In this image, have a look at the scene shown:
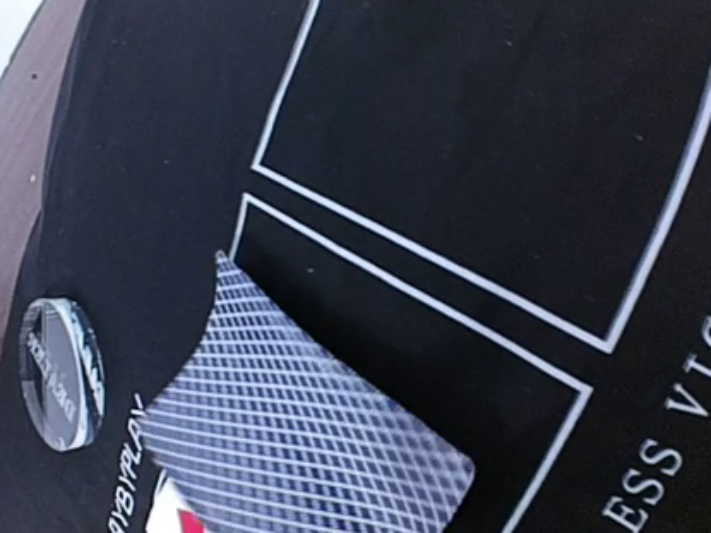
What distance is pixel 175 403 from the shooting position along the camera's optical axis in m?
0.14

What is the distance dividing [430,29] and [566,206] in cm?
4.7

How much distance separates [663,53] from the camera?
8.2 cm

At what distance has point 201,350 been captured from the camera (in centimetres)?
14.2

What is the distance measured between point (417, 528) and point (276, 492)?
0.108 feet

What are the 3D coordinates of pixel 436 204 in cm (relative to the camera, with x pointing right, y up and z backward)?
(1.5, 1.2, -11.0)

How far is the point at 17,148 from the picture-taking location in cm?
29.5

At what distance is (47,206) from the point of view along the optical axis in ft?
0.74

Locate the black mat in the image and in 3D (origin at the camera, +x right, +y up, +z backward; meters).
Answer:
(506,71), at (0.028, 0.036, -0.101)

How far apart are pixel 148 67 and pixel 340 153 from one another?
0.303 ft

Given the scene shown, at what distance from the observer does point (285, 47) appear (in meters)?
0.14

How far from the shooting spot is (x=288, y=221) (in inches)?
5.29

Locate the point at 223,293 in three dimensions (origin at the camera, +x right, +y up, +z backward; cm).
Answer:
(-3.3, -0.7, -14.3)

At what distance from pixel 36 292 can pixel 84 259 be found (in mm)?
52

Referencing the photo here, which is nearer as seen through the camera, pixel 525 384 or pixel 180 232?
pixel 525 384

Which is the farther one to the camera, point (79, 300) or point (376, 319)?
point (79, 300)

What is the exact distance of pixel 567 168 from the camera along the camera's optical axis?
0.09 metres

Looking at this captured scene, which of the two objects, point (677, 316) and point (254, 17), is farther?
point (254, 17)

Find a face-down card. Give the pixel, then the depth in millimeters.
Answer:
[309,475], 112 millimeters
